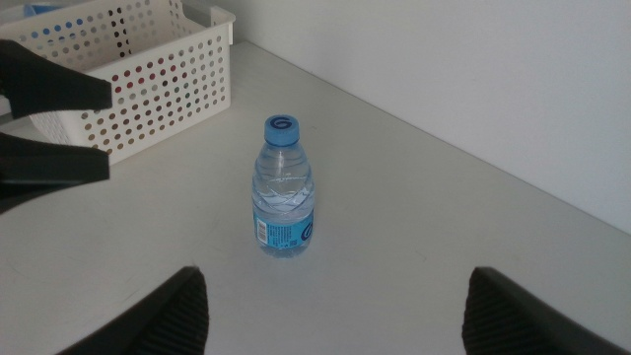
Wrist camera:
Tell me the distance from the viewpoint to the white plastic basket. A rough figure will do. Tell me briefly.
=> About 23 inches from the camera.
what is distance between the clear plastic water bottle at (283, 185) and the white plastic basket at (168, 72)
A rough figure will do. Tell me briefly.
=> 10 inches or so.
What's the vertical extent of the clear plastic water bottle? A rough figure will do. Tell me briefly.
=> It stands 7 inches high.
